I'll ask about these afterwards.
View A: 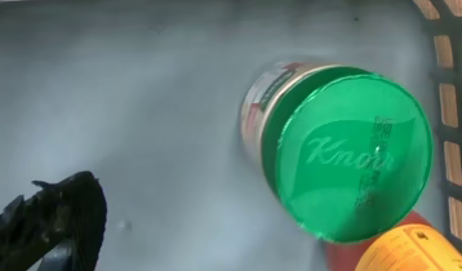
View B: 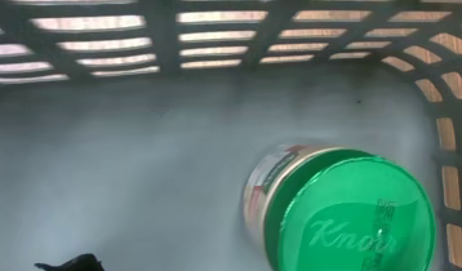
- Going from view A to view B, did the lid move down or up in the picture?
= down
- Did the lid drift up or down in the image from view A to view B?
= down
